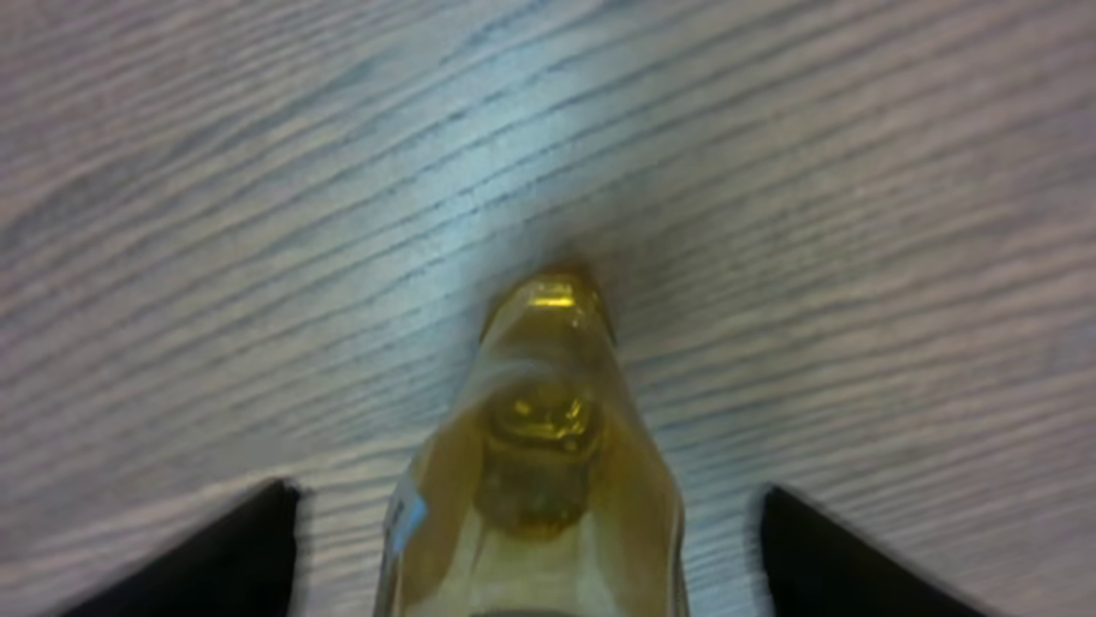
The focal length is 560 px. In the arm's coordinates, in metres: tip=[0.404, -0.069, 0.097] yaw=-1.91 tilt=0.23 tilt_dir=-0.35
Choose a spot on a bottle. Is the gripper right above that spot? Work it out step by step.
Bottle: at (535, 523)
Going straight down, the gripper lands at: (543, 345)
Gap right in the image: about 0.000 m
Gap up in the image: about 0.009 m, after correcting for the viewing angle (in raw pixels, the point is below the landing spot)
Image right, in the arm's axes = (cos(yaw), sin(yaw)) = (cos(-1.91), sin(-1.91)) = (-0.333, -0.943)
Image up, in the arm's axes = (-sin(yaw), cos(yaw)) = (0.943, -0.333)
Move = gap right * image right + gap up * image up = 0.000 * (-0.333, -0.943) + 0.009 * (0.943, -0.333) = (0.008, -0.003) m
Goal = tip + move = (0.404, -0.069) + (0.008, -0.003) = (0.412, -0.072) m
Distance to move = sqrt(0.008^2 + (-0.003)^2) = 0.009 m
Lined up (within 0.02 m)? 0.009 < 0.02, so yes
